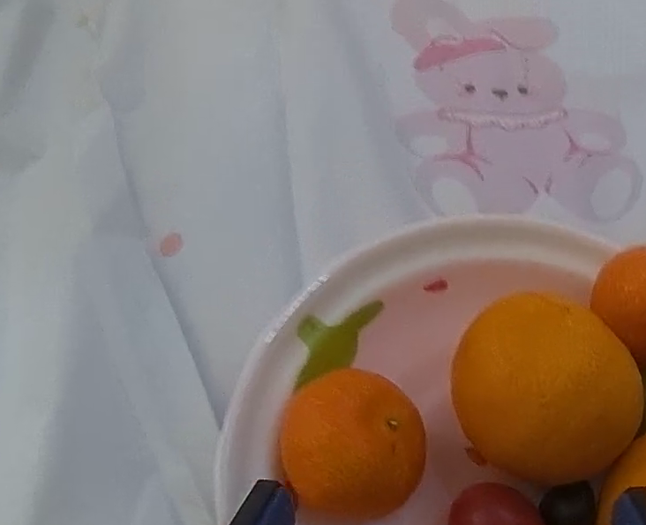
What's the z-distance of pixel (x=200, y=135) from the camera in cm?
23.7 cm
At what distance from the camera does pixel (x=537, y=243) appear in cm?
19.4 cm
Need the closer of pixel (x=183, y=225) and pixel (x=492, y=363) to the camera.
pixel (x=492, y=363)
Distance of pixel (x=239, y=427) from the lens in cm?
15.6 cm
From the camera's point of view, is pixel (x=101, y=31) or pixel (x=345, y=306) farther away?
pixel (x=101, y=31)
How distant is pixel (x=200, y=135) from pixel (x=239, y=427) in cm?
13.6 cm
